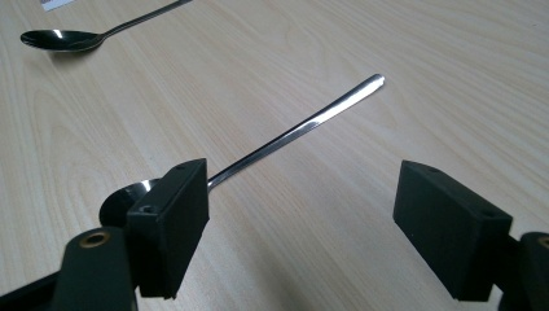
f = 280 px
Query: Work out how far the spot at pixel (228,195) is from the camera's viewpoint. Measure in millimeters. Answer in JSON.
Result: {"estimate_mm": 157}
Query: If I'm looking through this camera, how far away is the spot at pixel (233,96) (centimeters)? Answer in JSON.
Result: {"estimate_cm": 19.3}
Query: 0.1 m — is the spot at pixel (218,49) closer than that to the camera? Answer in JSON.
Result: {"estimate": false}
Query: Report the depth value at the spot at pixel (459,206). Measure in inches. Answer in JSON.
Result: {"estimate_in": 2.8}
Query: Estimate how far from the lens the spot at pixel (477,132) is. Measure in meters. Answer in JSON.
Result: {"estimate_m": 0.166}
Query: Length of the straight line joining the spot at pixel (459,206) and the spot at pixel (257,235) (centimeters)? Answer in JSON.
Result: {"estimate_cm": 9.7}
